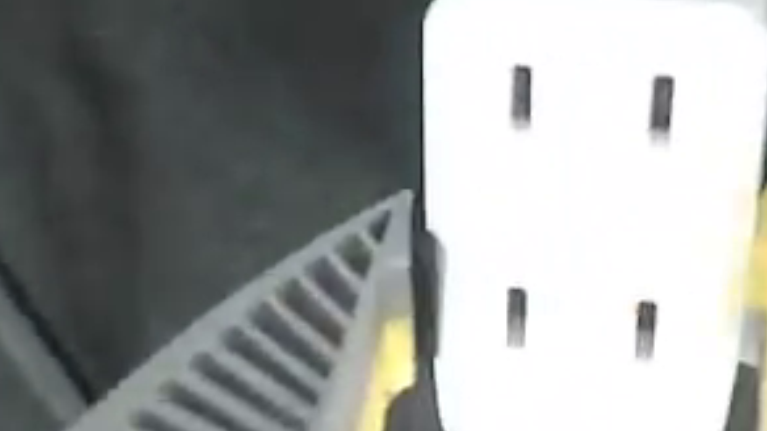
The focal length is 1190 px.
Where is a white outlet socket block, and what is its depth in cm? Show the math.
Location: (594, 74)
Edge pixels: (426, 206), (753, 228)
Size in pixels = sqrt((753 - 426)**2 + (228 - 206)**2) = 328 px
True size ~ 3.0 cm
Distance = focal length * true size / size in pixels = 1190 * 3.0 / 328 = 10.9 cm
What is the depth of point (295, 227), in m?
0.134
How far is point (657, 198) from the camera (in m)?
0.106
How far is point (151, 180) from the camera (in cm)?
13.5
